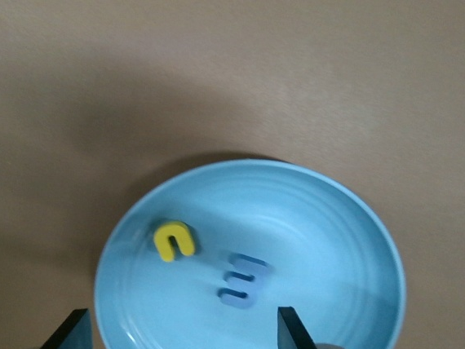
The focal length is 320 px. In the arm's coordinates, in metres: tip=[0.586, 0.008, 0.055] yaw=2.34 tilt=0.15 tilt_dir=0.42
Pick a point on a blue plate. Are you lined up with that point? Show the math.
Blue plate: pixel (175, 334)
Where the gripper would land: (193, 263)
Gap right in the image ≈ -0.014 m
Gap up in the image ≈ -0.056 m
Image right, in the arm's axes = (cos(yaw), sin(yaw)) = (cos(2.34), sin(2.34)) = (-0.696, 0.718)
Image up, in the arm's axes = (-sin(yaw), cos(yaw)) = (-0.718, -0.696)
Move = gap right × image right + gap up × image up = -0.014 × (-0.696, 0.718) + (-0.056) × (-0.718, -0.696) = (0.050, 0.029) m
Goal = tip + move = (0.586, 0.008) + (0.050, 0.029) = (0.636, 0.037) m
Distance to move = √(0.050² + 0.029²) = 0.058 m
Lined up (within 0.02 m)? 0.058 ≥ 0.02, so no
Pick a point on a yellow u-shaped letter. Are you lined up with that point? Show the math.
Yellow u-shaped letter: pixel (177, 230)
Where the gripper would land: (193, 263)
Gap right in the image ≈ -0.009 m
Gap up in the image ≈ 0.027 m
Image right, in the arm's axes = (cos(yaw), sin(yaw)) = (cos(2.34), sin(2.34)) = (-0.696, 0.718)
Image up, in the arm's axes = (-sin(yaw), cos(yaw)) = (-0.718, -0.696)
Move = gap right × image right + gap up × image up = -0.009 × (-0.696, 0.718) + 0.027 × (-0.718, -0.696) = (-0.013, -0.025) m
Goal = tip + move = (0.586, 0.008) + (-0.013, -0.025) = (0.573, -0.017) m
Distance to move = √((-0.013)² + (-0.025)²) = 0.028 m
Lined up (within 0.02 m)? 0.028 ≥ 0.02, so no
